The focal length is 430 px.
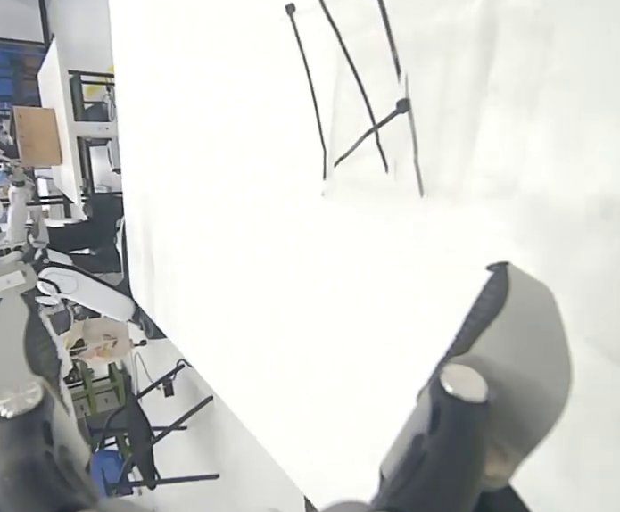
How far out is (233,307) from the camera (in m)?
0.39

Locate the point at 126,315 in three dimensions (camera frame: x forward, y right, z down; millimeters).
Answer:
(2013, -983, 318)

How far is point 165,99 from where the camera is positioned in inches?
18.29

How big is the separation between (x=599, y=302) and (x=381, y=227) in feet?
0.33

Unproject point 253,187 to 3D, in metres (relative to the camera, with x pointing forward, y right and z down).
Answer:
(0.336, -0.048, -0.056)

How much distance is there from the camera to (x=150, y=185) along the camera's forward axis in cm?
55.3

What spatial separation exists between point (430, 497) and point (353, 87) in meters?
0.22

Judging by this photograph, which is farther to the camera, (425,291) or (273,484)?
(273,484)

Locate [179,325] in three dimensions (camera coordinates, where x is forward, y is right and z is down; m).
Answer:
(0.524, -0.177, 0.094)

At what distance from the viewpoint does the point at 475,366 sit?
86 mm

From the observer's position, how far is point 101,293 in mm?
1880

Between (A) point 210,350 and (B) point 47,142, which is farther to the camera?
(B) point 47,142

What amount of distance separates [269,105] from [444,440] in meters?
0.27

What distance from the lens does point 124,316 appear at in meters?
2.00

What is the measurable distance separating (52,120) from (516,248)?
193.6cm

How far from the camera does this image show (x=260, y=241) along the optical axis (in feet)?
1.10

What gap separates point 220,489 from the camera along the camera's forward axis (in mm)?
2340

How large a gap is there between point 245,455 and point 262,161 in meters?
2.06

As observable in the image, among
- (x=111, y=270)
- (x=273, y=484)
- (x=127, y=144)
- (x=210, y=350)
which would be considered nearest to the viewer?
(x=210, y=350)

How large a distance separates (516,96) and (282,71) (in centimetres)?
16.0

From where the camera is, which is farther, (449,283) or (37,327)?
(449,283)

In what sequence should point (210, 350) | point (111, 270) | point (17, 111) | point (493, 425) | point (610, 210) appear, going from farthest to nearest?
point (111, 270) > point (17, 111) > point (210, 350) > point (610, 210) > point (493, 425)

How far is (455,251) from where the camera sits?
20.3cm
